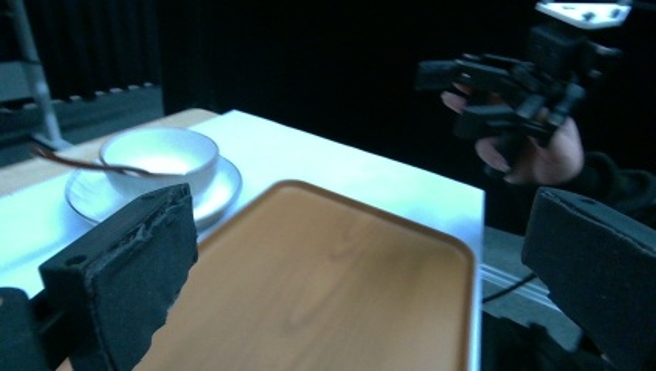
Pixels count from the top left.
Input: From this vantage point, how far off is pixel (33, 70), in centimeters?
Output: Roughly 136.2cm.
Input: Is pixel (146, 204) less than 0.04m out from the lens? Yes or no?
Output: no
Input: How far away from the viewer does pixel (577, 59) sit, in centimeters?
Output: Roughly 27.7cm.
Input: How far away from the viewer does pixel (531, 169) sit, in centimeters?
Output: It's roughly 34.3cm from the lens.
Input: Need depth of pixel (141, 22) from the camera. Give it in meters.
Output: That's 2.119m.
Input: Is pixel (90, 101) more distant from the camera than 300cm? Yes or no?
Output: no
